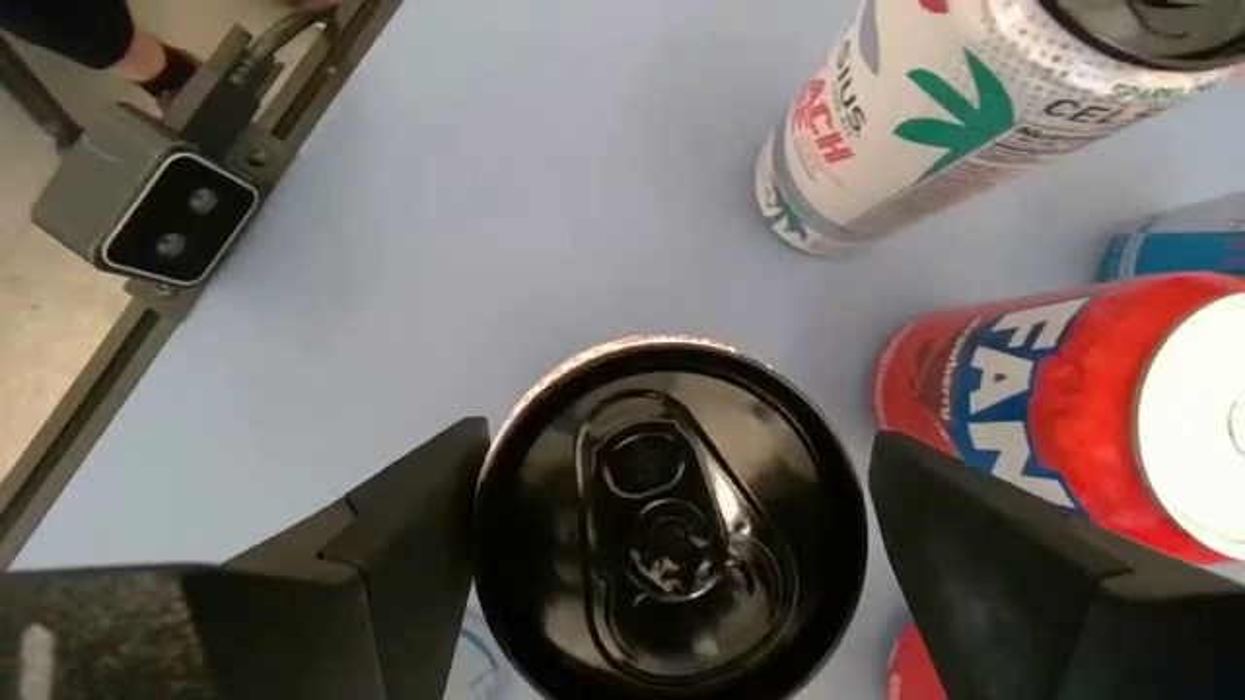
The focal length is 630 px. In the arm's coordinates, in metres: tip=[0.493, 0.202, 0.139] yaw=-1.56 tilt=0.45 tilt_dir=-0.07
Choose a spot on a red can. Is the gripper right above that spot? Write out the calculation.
Red can: at (1074, 387)
Spot straight below the gripper: (689, 460)
Gap right in the image ≈ 0.086 m
Gap up in the image ≈ 0.013 m
Image right, in the arm's axes = (cos(yaw), sin(yaw)) = (cos(-1.56), sin(-1.56)) = (0.011, -1.000)
Image up, in the arm's axes = (-sin(yaw), cos(yaw)) = (1.000, 0.011)
Move = gap right × image right + gap up × image up = 0.086 × (0.011, -1.000) + 0.013 × (1.000, 0.011) = (0.014, -0.086) m
Target = tip + move = (0.493, 0.202) + (0.014, -0.086) = (0.507, 0.116) m
Length of the move = √(0.014² + (-0.086)²) = 0.087 m
Lined up (within 0.02 m)? 0.087 ≥ 0.02, so no
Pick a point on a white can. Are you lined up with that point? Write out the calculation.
White can: at (965, 88)
Spot straight below the gripper: (689, 460)
Gap right in the image ≈ 0.049 m
Gap up in the image ≈ 0.064 m
Image right, in the arm's axes = (cos(yaw), sin(yaw)) = (cos(-1.56), sin(-1.56)) = (0.011, -1.000)
Image up, in the arm's axes = (-sin(yaw), cos(yaw)) = (1.000, 0.011)
Move = gap right × image right + gap up × image up = 0.049 × (0.011, -1.000) + 0.064 × (1.000, 0.011) = (0.065, -0.048) m
Target = tip + move = (0.493, 0.202) + (0.065, -0.048) = (0.558, 0.154) m
Length of the move = √(0.065² + (-0.048)²) = 0.081 m
Lined up (within 0.02 m)? 0.081 ≥ 0.02, so no
